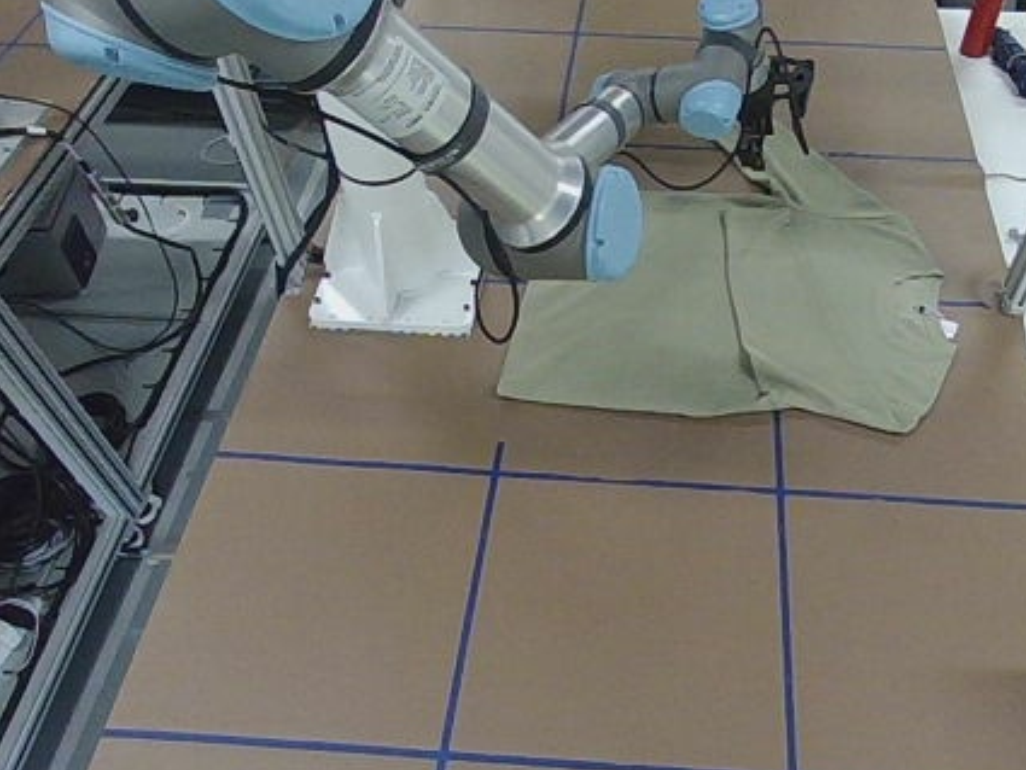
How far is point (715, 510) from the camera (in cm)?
121.8
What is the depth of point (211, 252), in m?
2.582
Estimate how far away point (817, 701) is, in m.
1.058
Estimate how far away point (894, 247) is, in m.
1.530
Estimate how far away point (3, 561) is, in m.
1.960
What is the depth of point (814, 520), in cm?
121.4
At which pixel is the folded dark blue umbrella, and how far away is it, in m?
(1010, 54), 2.031 m
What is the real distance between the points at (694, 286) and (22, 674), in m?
1.581
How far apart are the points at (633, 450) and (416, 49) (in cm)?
66.9
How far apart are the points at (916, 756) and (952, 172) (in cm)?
113.4
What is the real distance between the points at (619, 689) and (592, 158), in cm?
67.3
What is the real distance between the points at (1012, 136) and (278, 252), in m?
1.522
